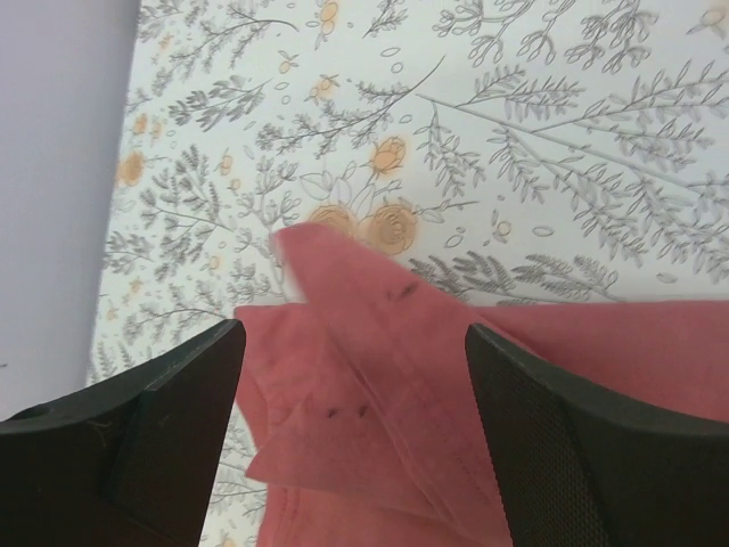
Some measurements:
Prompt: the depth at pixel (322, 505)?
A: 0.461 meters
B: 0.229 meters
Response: B

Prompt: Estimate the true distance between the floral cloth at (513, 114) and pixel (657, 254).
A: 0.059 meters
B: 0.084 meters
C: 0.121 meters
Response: B

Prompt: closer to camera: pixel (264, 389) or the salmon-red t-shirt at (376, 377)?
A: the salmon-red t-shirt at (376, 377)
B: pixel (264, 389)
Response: A

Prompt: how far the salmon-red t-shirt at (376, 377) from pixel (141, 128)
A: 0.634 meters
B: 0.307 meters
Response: B

